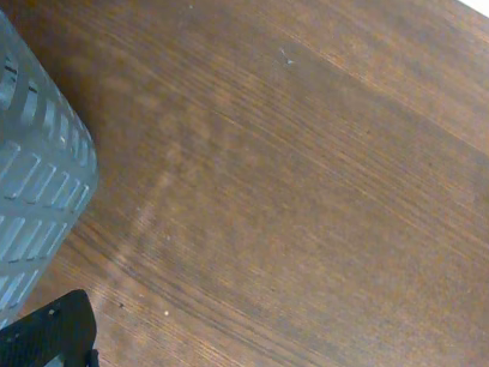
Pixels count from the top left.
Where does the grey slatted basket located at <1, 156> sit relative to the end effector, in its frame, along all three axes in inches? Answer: left: 5.3 in, up: 0.0 in, forward: 3.7 in
